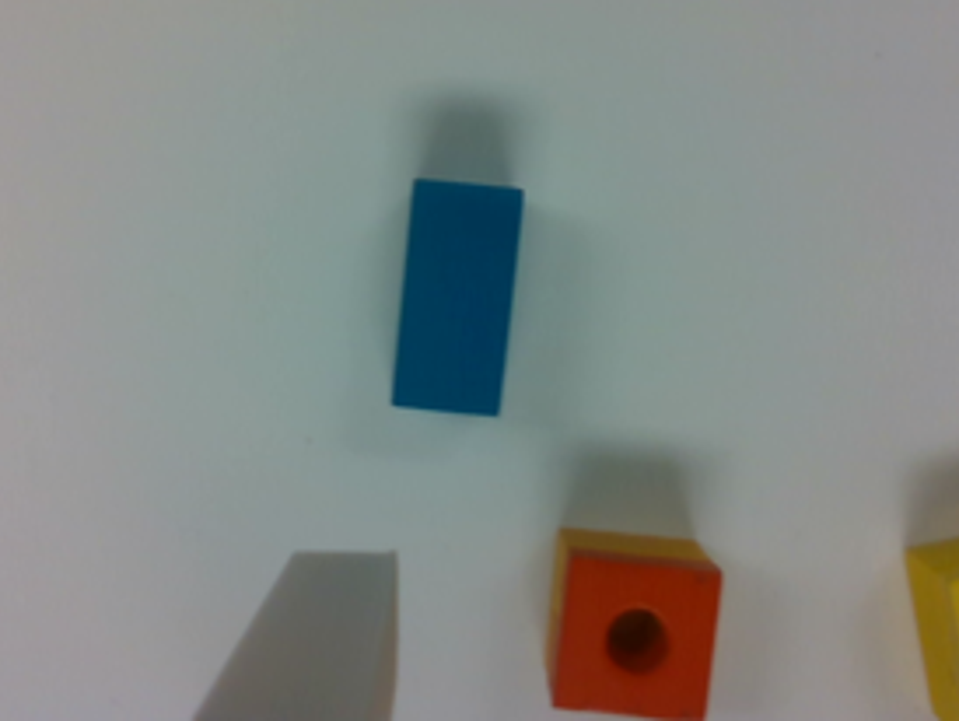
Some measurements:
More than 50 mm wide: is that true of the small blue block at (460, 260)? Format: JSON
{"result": false}
